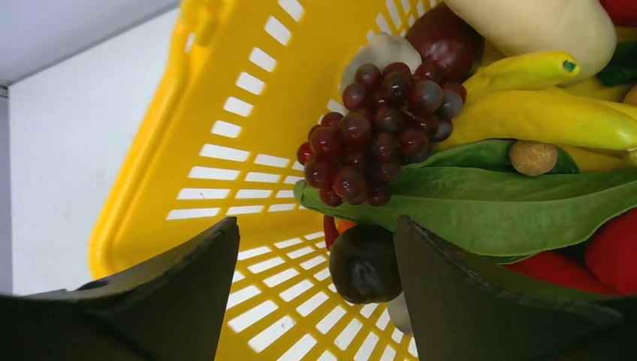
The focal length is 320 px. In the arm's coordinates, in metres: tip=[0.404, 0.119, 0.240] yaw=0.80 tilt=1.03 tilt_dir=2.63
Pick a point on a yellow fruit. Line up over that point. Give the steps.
Yellow fruit: at (547, 116)
Where the gripper would land: (370, 215)
Gap right in the picture ≈ 0.109 m
Gap up in the picture ≈ 0.053 m
Picture right, in the arm's axes = (cos(yaw), sin(yaw)) = (cos(0.80), sin(0.80)) = (0.697, 0.717)
Picture up, in the arm's axes = (-sin(yaw), cos(yaw)) = (-0.717, 0.697)
Move = gap right × picture right + gap up × picture up = 0.109 × (0.697, 0.717) + 0.053 × (-0.717, 0.697) = (0.038, 0.115) m
Target = tip + move = (0.404, 0.119) + (0.038, 0.115) = (0.442, 0.234) m
Length of the move = √(0.038² + 0.115²) = 0.121 m
Lined up before the move (within 0.02 m)? 0.121 ≥ 0.02, so no
